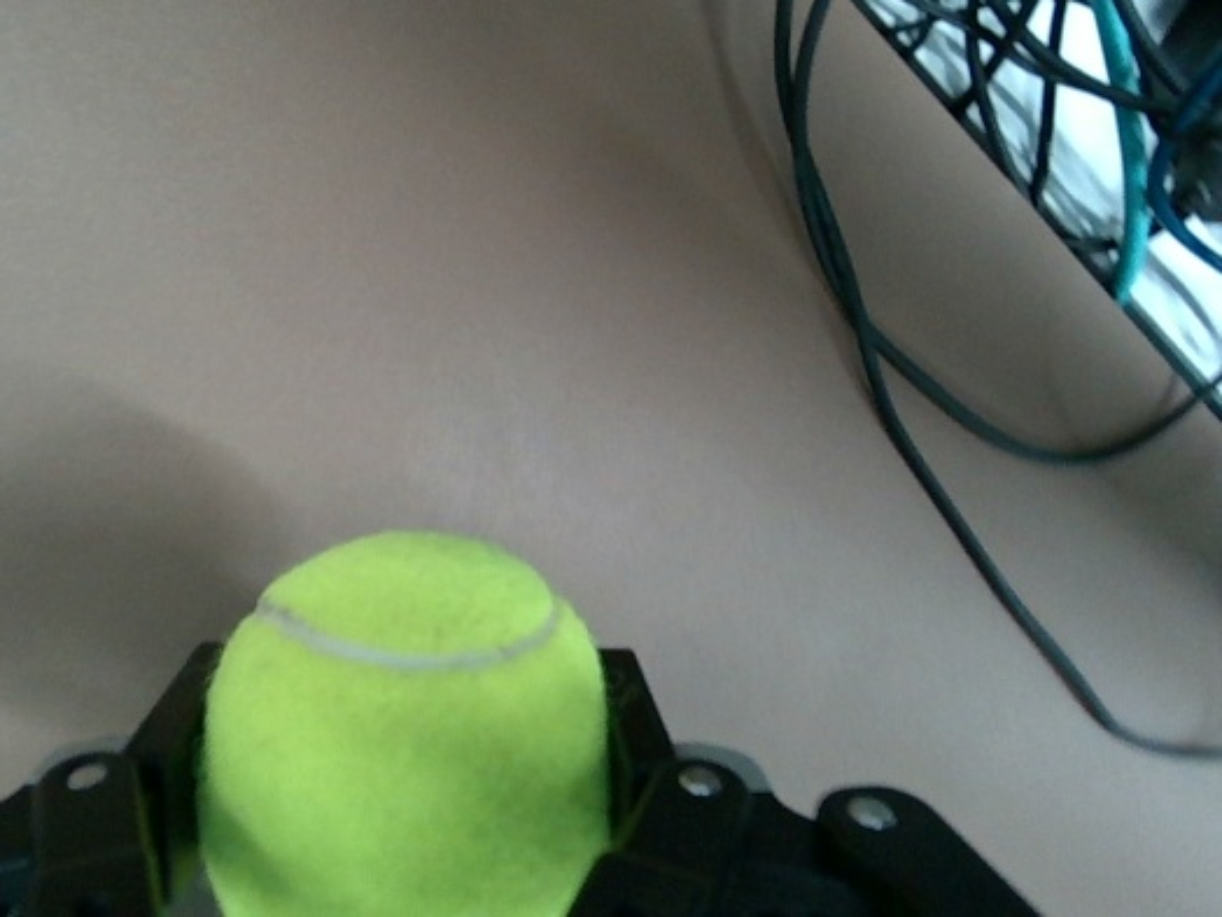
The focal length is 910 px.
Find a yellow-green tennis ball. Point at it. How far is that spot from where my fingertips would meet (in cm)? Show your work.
Where the fingertips would meet: at (422, 689), depth ≈ 16.4 cm
Yellow-green tennis ball: at (406, 743), depth ≈ 12.0 cm
Forward = object depth - fingertip depth = 12.0 - 16.4 = -4.4 cm
Right of the fingertips ≈ 0.1 cm
Down from the fingertips ≈ -0.9 cm
Distance = sqrt(forward^2 + right^2 + down^2) = sqrt((-4.4)^2 + 0.1^2 + (-0.9)^2) = 4.5 cm
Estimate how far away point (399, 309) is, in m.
0.220
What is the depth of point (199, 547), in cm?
20.2
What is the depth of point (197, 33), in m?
0.197
